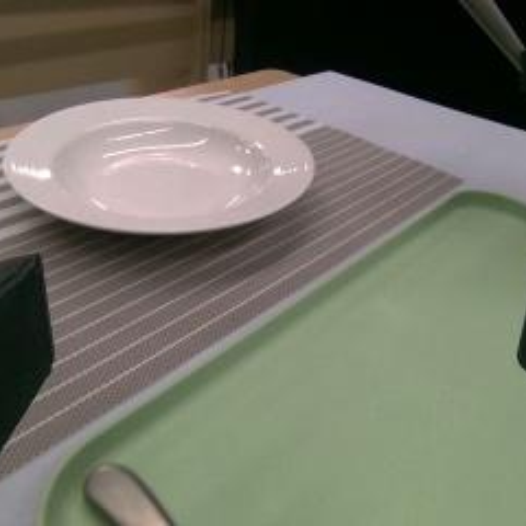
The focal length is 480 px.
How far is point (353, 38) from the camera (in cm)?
126.3
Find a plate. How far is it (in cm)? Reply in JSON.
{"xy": [130, 165], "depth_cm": 37.5}
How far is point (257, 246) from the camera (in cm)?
31.4
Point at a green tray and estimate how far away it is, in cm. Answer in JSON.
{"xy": [369, 417], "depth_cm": 21.0}
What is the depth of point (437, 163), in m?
0.447
